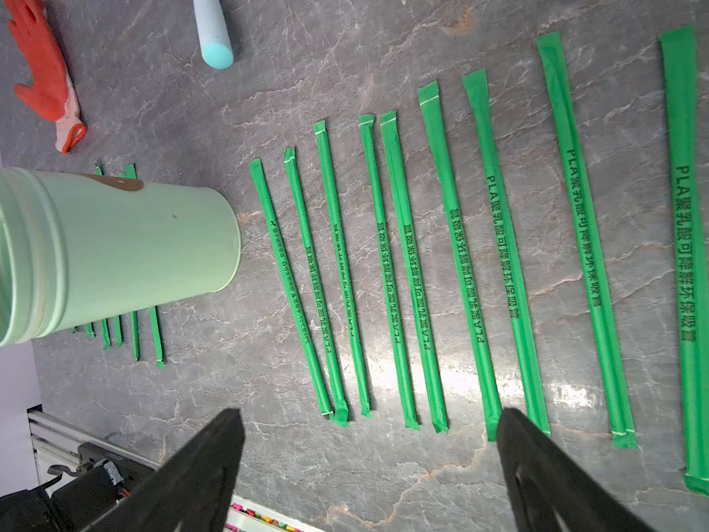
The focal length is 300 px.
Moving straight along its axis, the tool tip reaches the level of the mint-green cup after 0.107 metres.
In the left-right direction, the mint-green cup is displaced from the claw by 0.182 metres to the left.
